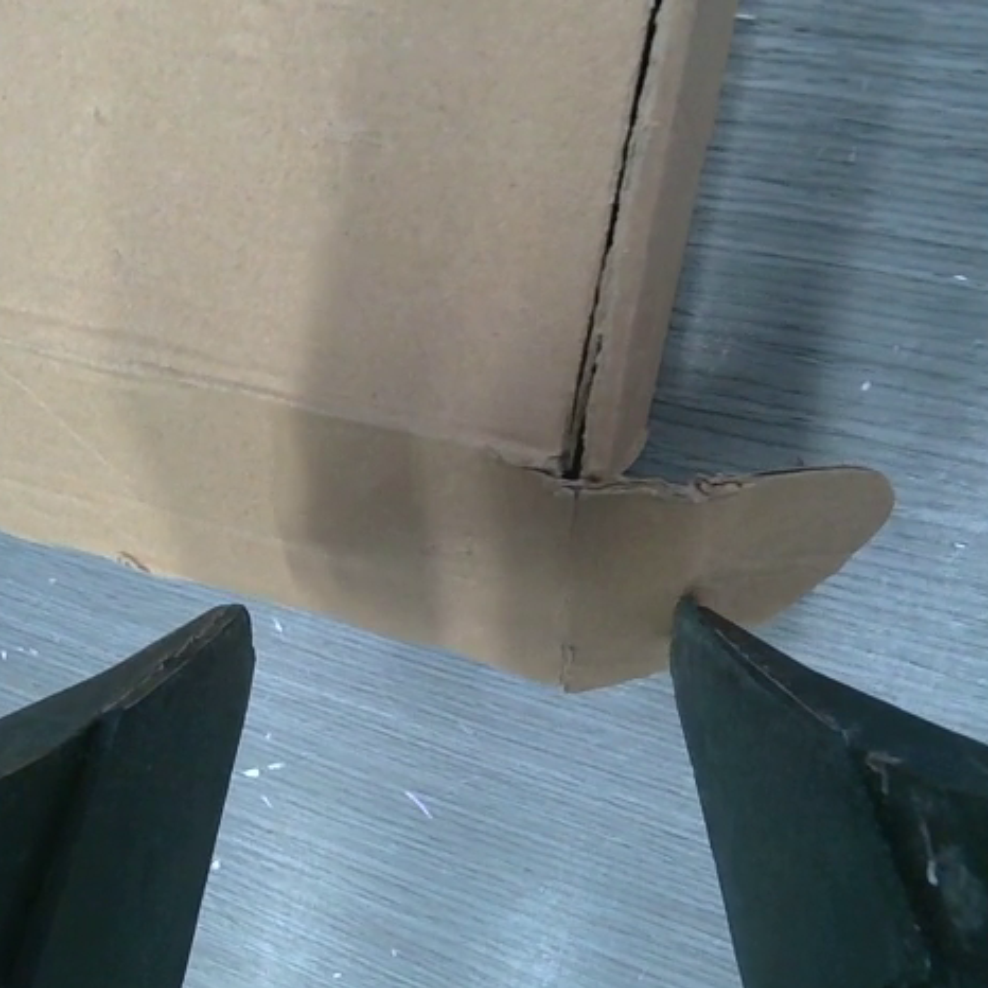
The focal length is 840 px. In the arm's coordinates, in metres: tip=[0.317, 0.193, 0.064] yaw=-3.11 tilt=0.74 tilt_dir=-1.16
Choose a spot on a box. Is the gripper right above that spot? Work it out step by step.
Box: at (272, 297)
Going straight down, the gripper lands at: (453, 618)
Gap right in the picture ≈ -0.021 m
Gap up in the picture ≈ 0.055 m
Picture right, in the arm's axes = (cos(yaw), sin(yaw)) = (cos(-3.11), sin(-3.11)) = (-1.000, -0.032)
Picture up, in the arm's axes = (-sin(yaw), cos(yaw)) = (0.032, -1.000)
Move = gap right × picture right + gap up × picture up = -0.021 × (-1.000, -0.032) + 0.055 × (0.032, -1.000) = (0.023, -0.054) m
New position = tip + move = (0.317, 0.193) + (0.023, -0.054) = (0.340, 0.139) m
Length of the move = √(0.023² + (-0.054)²) = 0.059 m
Lined up (within 0.02 m)? 0.059 ≥ 0.02, so no
